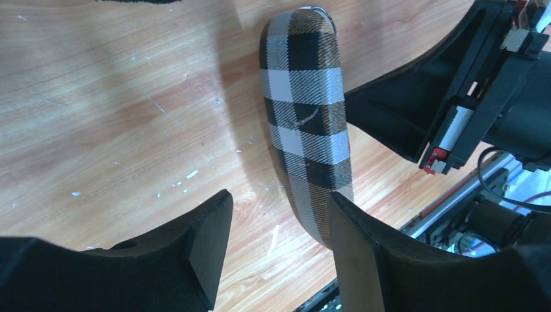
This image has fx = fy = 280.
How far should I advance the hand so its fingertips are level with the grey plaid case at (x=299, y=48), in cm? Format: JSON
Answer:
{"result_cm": 7.5}
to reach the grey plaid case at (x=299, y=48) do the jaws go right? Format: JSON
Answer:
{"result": true}
